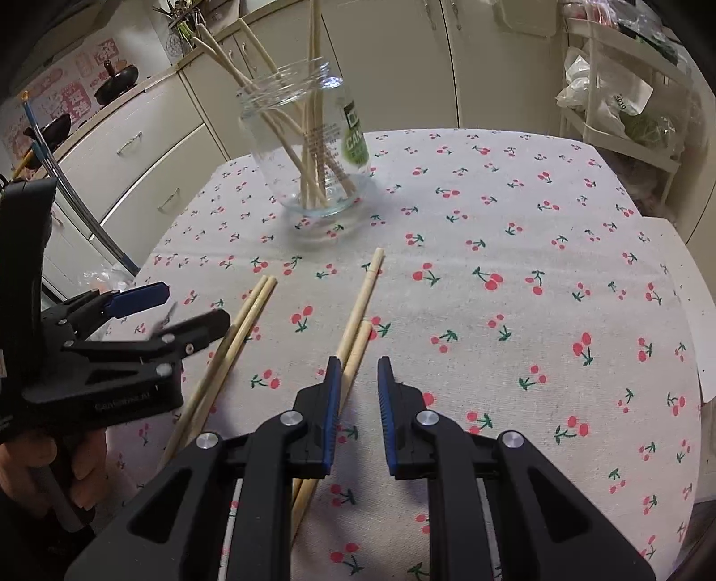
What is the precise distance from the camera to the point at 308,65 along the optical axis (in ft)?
0.409

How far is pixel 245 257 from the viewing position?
208mm

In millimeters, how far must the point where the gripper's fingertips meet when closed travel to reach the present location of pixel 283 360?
48

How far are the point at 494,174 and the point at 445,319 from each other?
14.4cm

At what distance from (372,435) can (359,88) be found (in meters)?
1.009

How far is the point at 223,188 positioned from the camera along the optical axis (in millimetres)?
299

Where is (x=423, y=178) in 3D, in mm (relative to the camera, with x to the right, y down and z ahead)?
(53, -102, 212)

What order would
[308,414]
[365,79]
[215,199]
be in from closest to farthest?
[308,414] → [215,199] → [365,79]

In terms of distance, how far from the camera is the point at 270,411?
0.131 meters

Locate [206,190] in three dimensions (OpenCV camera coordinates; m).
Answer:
(-0.211, -0.150, 0.314)

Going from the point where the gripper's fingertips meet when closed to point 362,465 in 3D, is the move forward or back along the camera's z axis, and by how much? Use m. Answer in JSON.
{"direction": "back", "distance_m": 0.022}

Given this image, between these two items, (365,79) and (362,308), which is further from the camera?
(365,79)

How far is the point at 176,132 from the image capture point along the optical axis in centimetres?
86.4

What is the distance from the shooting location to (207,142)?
1039 mm

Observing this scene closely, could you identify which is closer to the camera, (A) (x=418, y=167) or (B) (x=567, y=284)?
(B) (x=567, y=284)

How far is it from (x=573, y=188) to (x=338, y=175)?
19.4 cm

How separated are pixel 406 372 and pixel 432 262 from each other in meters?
0.070

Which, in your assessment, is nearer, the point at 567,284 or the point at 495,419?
the point at 495,419

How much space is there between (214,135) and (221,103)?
0.205 metres

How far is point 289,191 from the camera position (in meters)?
0.190

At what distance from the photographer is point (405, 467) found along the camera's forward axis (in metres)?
0.064

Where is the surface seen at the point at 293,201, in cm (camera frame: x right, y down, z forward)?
(-5.2, -7.6, 20.0)

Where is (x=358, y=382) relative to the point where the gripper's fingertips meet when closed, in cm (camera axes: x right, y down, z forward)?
(-0.2, 0.4, 0.1)

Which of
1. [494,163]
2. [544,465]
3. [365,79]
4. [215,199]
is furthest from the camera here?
[365,79]

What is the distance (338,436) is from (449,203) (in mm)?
170

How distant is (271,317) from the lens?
0.167 meters

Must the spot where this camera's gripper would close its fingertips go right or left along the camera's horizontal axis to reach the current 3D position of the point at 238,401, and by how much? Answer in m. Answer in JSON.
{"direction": "left", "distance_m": 0.071}
